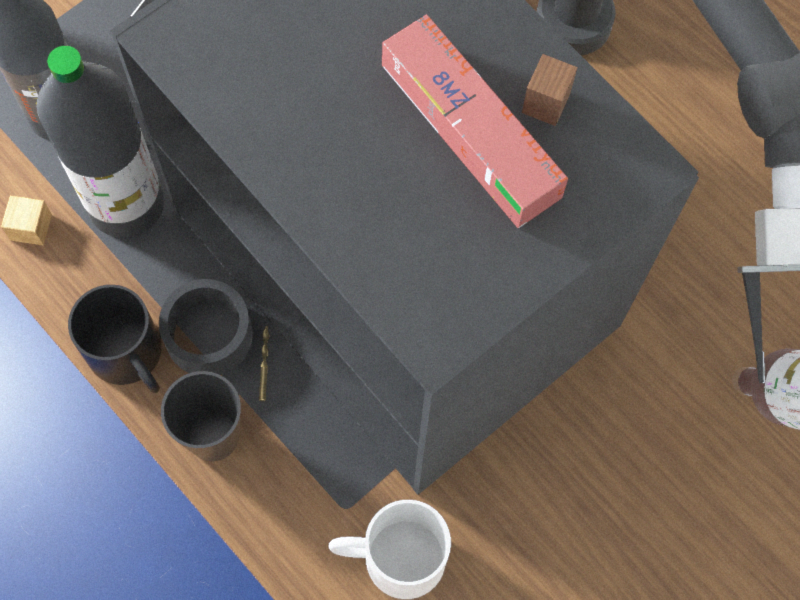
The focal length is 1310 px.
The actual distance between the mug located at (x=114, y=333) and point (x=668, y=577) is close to 65 centimetres.
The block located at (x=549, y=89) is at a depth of 107 centimetres.
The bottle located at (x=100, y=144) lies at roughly 127 centimetres from the camera.
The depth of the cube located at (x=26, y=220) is 144 centimetres.
